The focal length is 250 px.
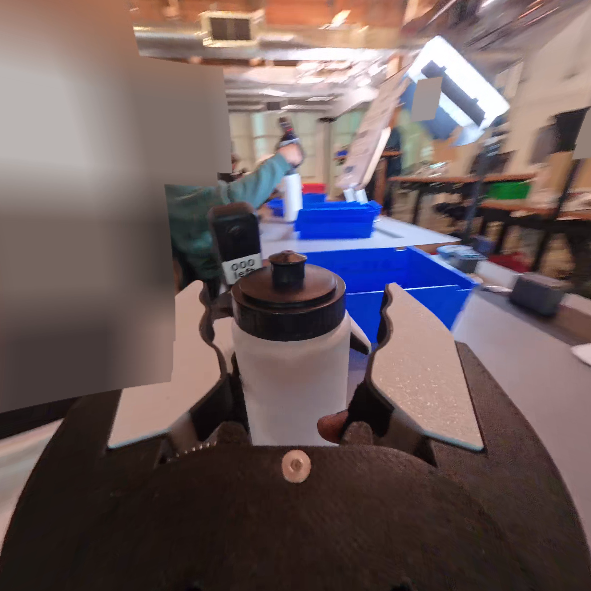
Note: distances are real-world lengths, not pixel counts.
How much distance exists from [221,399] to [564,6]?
6356 mm

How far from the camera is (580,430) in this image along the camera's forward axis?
268 millimetres

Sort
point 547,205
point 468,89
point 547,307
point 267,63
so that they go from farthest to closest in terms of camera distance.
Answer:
point 267,63 > point 547,205 > point 468,89 > point 547,307

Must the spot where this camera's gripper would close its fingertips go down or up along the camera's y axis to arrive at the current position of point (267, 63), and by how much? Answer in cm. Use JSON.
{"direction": "up", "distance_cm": 466.1}

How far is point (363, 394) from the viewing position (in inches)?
2.83

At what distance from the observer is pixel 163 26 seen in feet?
10.944

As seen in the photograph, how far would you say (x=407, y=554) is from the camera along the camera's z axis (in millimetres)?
40

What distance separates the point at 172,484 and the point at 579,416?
0.430 m

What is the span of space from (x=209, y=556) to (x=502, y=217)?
8.007 feet

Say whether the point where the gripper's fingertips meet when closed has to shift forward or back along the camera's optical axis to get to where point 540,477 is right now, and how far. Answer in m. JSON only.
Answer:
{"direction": "back", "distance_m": 0.092}

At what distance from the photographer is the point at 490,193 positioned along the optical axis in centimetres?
201.6

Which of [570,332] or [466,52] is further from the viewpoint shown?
[466,52]

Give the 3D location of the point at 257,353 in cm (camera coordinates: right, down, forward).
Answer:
(-1.9, 2.9, 12.7)

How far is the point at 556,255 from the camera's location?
272.7 cm

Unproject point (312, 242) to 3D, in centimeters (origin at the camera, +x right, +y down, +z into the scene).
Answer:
(5.9, -18.6, 86.8)

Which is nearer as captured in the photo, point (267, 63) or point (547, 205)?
point (547, 205)

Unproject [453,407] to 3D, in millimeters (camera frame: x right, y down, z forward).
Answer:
(42, 30, 66)

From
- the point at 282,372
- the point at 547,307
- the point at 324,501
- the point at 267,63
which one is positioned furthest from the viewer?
the point at 267,63

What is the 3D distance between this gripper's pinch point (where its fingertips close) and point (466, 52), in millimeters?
6028

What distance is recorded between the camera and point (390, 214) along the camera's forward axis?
468.8 cm

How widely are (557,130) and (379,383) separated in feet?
7.100

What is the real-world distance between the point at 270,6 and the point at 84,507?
582.3cm

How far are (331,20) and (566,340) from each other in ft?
18.937

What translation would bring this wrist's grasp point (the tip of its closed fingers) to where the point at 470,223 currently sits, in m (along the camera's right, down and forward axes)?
(0.625, -0.250, 0.739)

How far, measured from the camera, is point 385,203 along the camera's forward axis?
4.533m

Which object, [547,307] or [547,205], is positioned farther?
[547,205]

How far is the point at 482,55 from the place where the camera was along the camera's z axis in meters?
3.937
